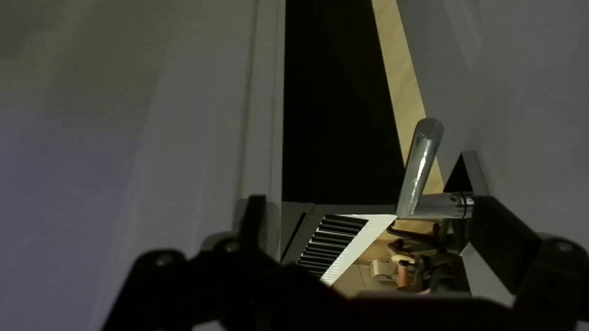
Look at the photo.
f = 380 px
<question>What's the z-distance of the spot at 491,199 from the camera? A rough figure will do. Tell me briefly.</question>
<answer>About 0.15m from the camera.</answer>
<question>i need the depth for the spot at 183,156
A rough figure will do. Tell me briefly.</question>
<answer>Roughly 0.38m from the viewpoint.</answer>
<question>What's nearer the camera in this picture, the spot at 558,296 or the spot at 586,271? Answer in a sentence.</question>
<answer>The spot at 558,296 is closest.</answer>
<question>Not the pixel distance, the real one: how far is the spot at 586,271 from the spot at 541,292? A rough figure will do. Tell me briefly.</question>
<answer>Around 0.04m.</answer>
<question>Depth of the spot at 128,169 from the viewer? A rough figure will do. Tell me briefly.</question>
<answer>0.39m, roughly.</answer>
